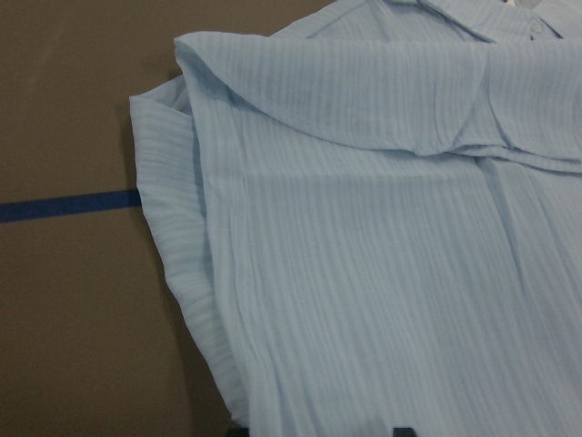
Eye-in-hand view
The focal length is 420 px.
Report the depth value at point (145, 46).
25.2 centimeters.

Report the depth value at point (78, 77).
23.4 centimeters.

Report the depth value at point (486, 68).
27.6 centimeters.

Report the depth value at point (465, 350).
19.7 centimeters.

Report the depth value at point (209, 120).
22.9 centimeters.

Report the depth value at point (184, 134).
22.4 centimeters.

